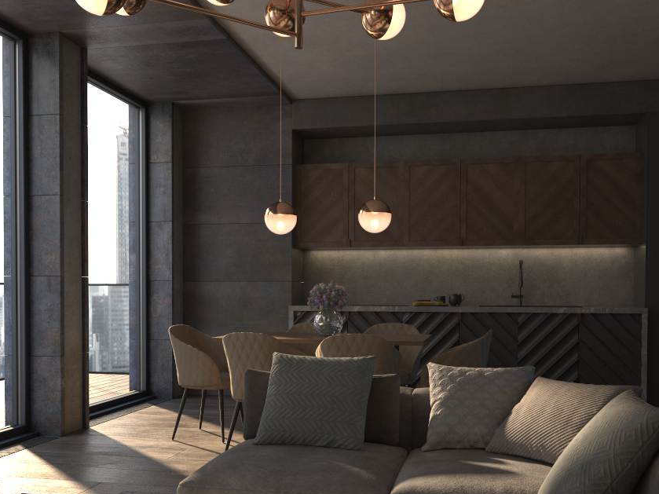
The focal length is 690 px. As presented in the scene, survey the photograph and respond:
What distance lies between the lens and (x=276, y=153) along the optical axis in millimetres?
7242

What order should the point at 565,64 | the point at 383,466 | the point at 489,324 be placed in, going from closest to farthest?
1. the point at 383,466
2. the point at 565,64
3. the point at 489,324

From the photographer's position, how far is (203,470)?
2783mm

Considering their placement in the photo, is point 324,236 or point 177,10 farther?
point 324,236

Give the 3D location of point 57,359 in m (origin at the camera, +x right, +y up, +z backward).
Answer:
(-2.03, -0.84, -5.14)

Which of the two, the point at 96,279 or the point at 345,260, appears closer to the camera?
the point at 96,279

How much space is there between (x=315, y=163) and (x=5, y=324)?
3.73 metres

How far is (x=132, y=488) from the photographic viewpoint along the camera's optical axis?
12.2ft

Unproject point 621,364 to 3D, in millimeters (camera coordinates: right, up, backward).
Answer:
(2689, -1075, -6287)

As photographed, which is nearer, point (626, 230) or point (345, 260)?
point (626, 230)

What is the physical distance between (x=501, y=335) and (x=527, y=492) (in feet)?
13.8

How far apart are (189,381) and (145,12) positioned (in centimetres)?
259

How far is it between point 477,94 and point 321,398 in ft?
14.9

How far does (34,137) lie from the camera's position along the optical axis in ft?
17.4

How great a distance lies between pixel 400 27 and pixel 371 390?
1.64 metres

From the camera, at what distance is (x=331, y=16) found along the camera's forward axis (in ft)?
16.8

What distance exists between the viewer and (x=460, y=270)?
23.8ft

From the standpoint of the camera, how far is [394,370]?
4.28m

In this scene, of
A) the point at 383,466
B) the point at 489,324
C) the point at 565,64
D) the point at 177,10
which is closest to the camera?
the point at 383,466

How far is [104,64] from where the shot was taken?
6025 millimetres

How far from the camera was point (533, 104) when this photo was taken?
6728 millimetres

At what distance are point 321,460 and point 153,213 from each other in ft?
15.8

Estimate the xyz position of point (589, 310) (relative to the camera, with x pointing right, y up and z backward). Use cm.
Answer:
(241, -59, -638)
